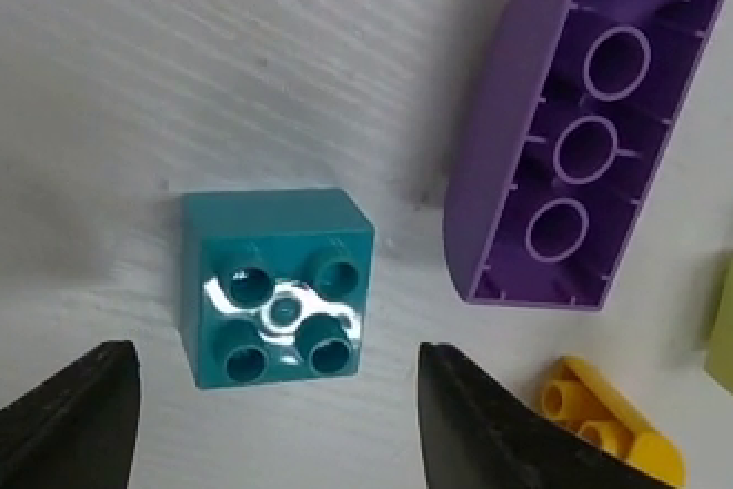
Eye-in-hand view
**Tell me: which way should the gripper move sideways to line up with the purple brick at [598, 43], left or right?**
right

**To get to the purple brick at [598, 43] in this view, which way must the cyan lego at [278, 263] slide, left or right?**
right

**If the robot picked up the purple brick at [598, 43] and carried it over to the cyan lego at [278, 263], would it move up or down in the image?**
down

